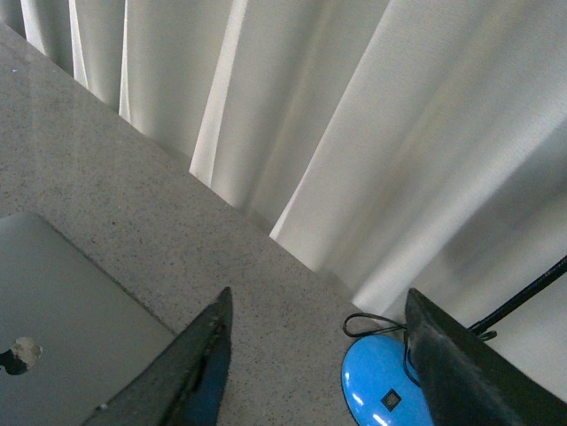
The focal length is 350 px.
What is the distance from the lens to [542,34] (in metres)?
0.299

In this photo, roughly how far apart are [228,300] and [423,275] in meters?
0.373

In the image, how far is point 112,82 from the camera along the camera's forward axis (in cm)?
59.2

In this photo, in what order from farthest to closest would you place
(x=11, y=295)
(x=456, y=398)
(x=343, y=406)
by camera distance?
1. (x=343, y=406)
2. (x=11, y=295)
3. (x=456, y=398)

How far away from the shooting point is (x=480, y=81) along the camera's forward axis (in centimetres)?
33.7

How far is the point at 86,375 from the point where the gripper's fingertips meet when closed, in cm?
30.4

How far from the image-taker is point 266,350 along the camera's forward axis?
406 mm

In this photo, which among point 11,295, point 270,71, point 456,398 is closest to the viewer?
point 456,398

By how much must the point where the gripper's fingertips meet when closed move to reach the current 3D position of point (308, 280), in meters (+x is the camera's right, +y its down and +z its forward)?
(0.027, 0.067, 0.407)

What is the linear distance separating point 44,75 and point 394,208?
24.58 inches

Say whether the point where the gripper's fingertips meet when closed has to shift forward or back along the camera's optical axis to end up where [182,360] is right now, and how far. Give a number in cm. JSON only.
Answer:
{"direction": "back", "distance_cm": 3.2}

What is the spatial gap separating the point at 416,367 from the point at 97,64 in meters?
0.658

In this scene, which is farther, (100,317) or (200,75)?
(200,75)

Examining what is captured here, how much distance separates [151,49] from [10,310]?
385 mm

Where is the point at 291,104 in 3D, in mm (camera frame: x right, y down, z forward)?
(10, -151, 471)

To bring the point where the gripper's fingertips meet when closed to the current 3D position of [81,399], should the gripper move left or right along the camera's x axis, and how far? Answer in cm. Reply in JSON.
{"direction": "left", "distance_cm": 18.1}

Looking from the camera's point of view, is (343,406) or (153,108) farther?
(153,108)

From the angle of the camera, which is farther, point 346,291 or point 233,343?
point 346,291

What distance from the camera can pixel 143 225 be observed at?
1.520ft

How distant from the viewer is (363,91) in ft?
1.177

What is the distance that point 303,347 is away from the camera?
42.5 cm

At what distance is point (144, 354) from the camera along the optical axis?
0.342m

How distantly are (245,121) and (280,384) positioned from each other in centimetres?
32.6

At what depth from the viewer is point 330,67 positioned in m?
0.419

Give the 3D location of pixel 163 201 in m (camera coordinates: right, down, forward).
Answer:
(-0.174, -0.023, 0.508)

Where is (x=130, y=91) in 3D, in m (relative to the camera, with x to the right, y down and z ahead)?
(-0.248, -0.203, 0.566)

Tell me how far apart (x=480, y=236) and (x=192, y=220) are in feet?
1.194
